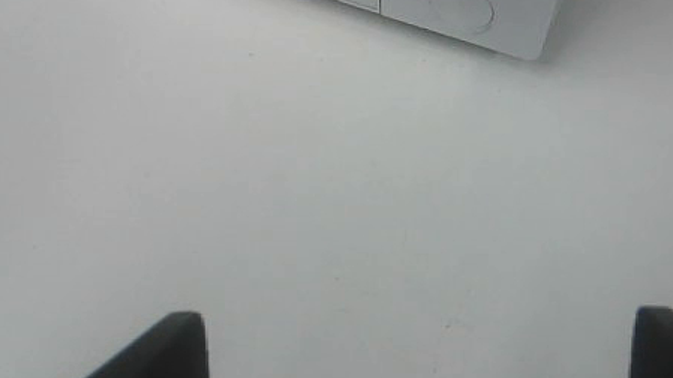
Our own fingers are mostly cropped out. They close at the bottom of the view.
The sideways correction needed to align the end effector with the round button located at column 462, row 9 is 0.029 m right.
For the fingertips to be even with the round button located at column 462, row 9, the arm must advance 0.290 m.
